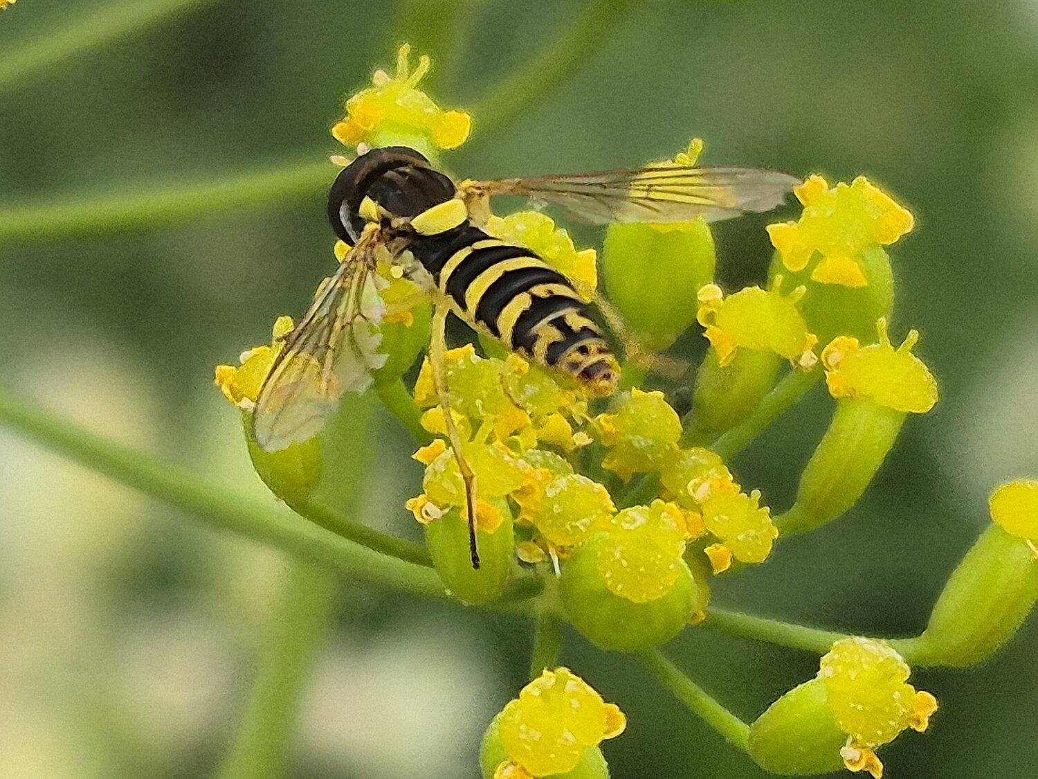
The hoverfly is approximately 1.1 cm in width.
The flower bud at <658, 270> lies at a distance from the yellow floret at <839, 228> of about 0.4 cm.
